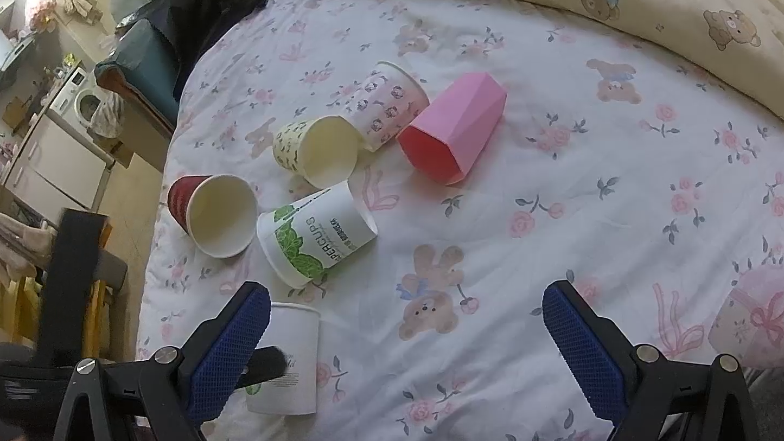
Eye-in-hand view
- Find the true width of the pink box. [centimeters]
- I'd say 5.6 centimetres.
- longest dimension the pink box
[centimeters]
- Approximately 10.6 centimetres.
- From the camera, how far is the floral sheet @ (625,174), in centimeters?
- 22.3 centimetres or so.
